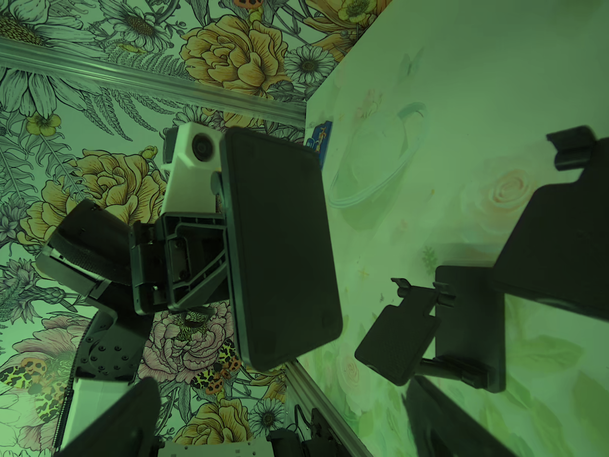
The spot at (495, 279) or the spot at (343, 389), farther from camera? The spot at (343, 389)
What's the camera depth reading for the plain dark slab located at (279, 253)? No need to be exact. Approx. 0.13 meters
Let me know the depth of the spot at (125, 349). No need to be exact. Approx. 0.24 meters
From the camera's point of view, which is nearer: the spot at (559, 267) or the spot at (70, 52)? The spot at (559, 267)
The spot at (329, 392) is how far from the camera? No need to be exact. Approx. 0.55 meters
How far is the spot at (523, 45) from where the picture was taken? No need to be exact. Approx. 0.27 meters
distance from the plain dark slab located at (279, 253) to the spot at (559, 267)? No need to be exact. Approx. 0.14 meters
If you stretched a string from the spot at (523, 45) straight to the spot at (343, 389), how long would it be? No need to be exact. Approx. 0.53 meters
